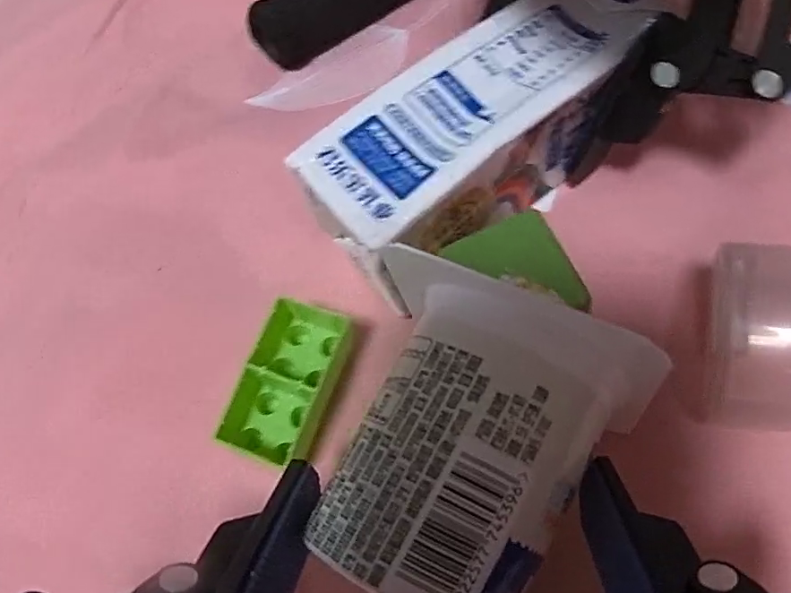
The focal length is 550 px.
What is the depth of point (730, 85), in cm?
11.7
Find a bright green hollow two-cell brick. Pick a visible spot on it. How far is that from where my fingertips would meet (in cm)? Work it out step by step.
Where the fingertips would meet: pixel (452, 478), depth ≈ 13.1 cm
Bright green hollow two-cell brick: pixel (270, 421), depth ≈ 13.1 cm
Forward = object depth − fingertip depth = 13.1 − 13.1 = 0.0 cm
Right of the fingertips ≈ -4.6 cm
Down from the fingertips ≈ -1.3 cm
Total distance = √(forward² + right² + down²) = √(0.0² + (-4.6)² + (-1.3)²) = 4.8 cm
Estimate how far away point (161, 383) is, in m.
0.15
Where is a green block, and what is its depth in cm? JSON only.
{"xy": [520, 247], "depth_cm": 13.7}
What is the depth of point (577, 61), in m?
0.13
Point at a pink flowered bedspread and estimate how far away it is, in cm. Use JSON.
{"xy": [22, 227], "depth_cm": 17.5}
